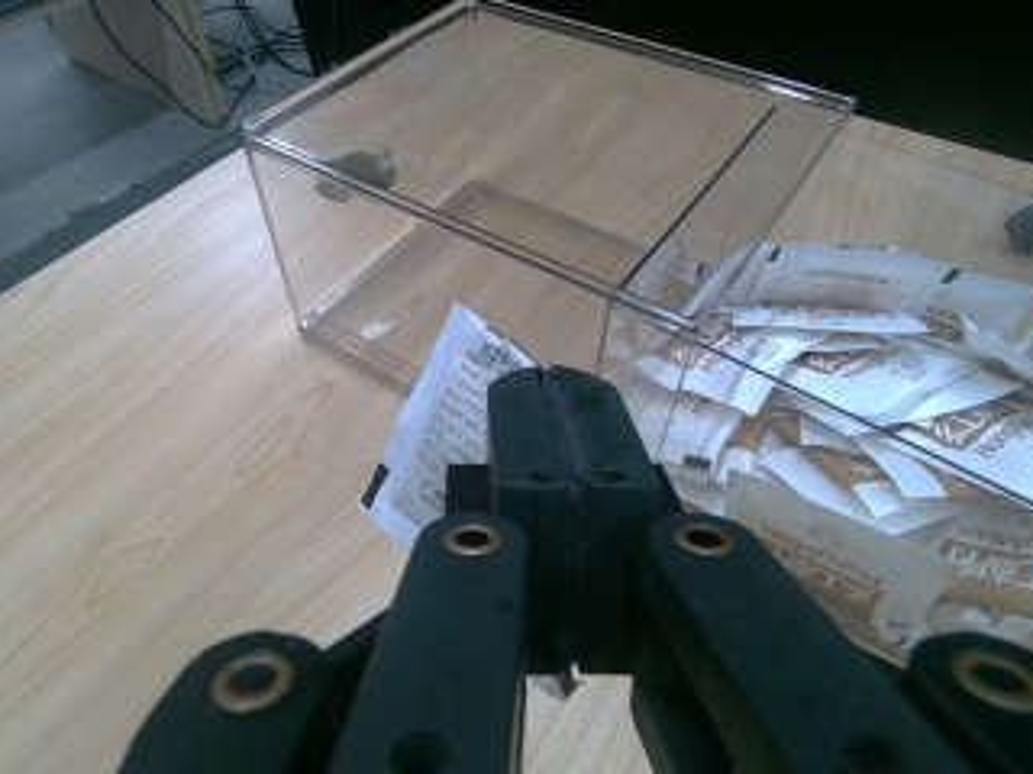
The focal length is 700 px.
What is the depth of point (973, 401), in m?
0.238
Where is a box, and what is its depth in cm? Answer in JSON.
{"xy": [534, 169], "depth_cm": 39.0}
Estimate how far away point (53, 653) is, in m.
0.246
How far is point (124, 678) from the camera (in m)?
0.240
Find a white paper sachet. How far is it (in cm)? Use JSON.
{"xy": [437, 436], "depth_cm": 13.8}
